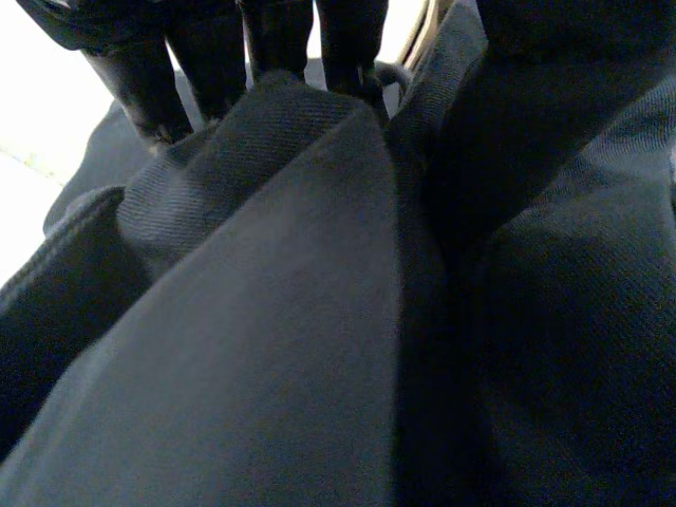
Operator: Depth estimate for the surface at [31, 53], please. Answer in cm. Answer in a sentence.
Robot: Looking through the camera, the surface at [31, 53] is about 39.7 cm away.
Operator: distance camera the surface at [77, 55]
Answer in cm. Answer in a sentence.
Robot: The depth of the surface at [77, 55] is 40.7 cm.
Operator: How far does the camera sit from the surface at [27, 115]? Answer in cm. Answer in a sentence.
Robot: The surface at [27, 115] is at a depth of 40.7 cm.
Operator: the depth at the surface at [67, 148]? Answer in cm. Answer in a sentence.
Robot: Looking through the camera, the surface at [67, 148] is about 42.0 cm away.
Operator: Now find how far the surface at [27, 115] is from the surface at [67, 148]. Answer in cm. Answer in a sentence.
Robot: Between the surface at [67, 148] and the surface at [27, 115], the distance is 4.4 cm.
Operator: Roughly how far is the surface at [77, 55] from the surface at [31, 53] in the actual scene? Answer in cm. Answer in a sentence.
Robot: Measured point to point, the surface at [77, 55] and the surface at [31, 53] are 4.0 cm apart.
